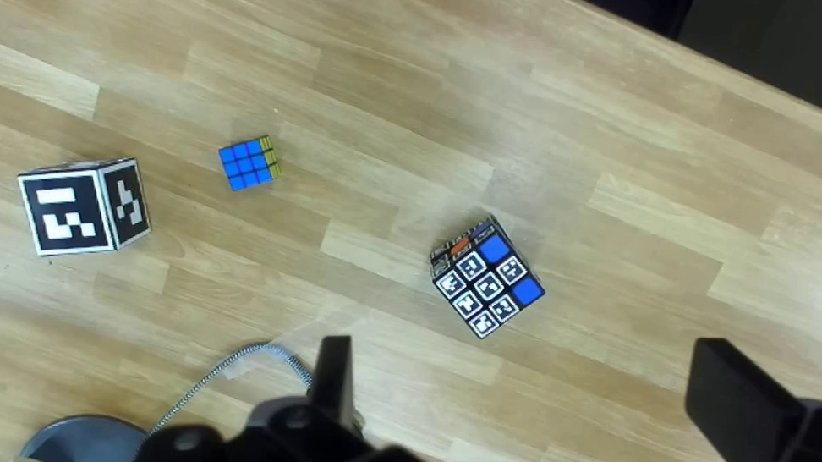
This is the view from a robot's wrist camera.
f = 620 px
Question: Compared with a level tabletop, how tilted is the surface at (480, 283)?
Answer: 1 deg

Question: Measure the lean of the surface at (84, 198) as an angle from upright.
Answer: 89 deg

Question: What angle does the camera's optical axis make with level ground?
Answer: 77 deg

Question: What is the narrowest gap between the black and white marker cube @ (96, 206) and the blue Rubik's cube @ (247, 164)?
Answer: 0.065 m

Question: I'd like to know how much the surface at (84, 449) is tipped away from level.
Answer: 4 deg

